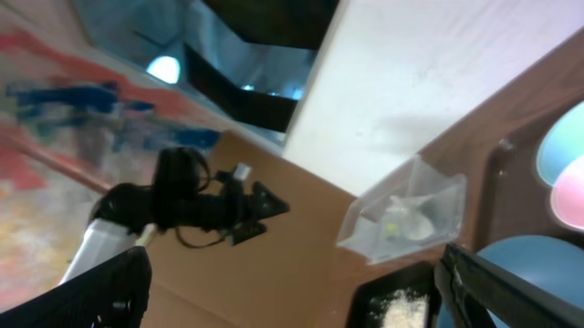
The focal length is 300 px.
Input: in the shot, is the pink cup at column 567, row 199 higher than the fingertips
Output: yes
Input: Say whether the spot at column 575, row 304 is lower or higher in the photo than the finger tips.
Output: lower
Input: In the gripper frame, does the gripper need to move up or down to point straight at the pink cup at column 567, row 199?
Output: down
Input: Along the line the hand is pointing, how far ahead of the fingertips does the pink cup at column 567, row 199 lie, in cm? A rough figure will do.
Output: 15 centimeters
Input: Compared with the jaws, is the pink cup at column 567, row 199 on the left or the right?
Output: right
